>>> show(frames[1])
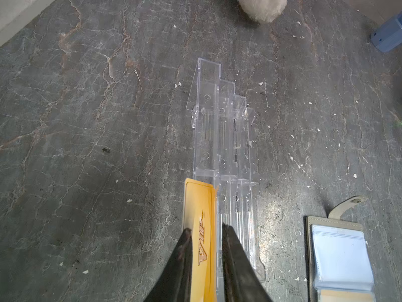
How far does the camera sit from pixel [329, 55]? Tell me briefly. Pixel [329, 55] sits about 362 mm away.
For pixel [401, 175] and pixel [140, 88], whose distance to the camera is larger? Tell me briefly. I think pixel [401, 175].
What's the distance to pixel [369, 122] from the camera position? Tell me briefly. About 335 mm from the camera.
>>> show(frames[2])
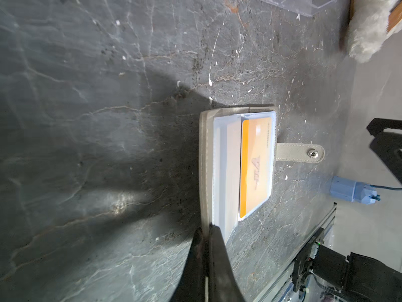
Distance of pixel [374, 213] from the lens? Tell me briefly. About 539 mm from the camera.
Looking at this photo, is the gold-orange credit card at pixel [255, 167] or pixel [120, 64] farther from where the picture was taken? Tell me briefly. The gold-orange credit card at pixel [255, 167] lies farther out.
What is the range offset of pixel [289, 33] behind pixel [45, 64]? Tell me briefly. About 128 mm.
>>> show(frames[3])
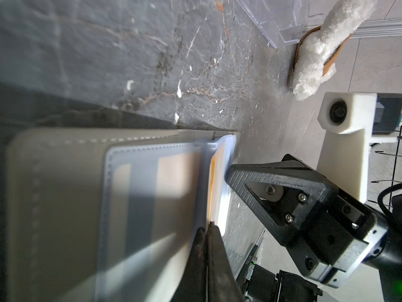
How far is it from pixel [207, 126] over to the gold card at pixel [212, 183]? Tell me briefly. It comes to 39 mm.
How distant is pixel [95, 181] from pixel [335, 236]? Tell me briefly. About 159 mm.
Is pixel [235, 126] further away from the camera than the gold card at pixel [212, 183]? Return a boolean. True
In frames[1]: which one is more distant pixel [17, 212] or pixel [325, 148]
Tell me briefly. Pixel [325, 148] is deeper.
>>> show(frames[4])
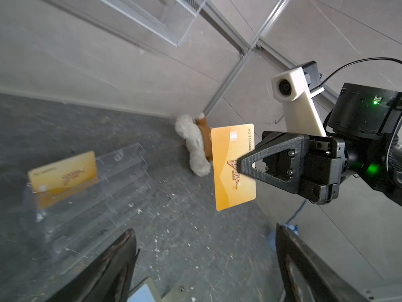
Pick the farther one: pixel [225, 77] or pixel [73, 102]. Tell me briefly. Pixel [225, 77] is more distant.
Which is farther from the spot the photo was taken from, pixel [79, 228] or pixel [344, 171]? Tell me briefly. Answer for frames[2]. That would be pixel [344, 171].
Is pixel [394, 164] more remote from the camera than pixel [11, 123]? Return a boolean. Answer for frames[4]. False
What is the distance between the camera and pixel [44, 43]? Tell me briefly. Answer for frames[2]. The camera is 67 mm from pixel [44, 43].
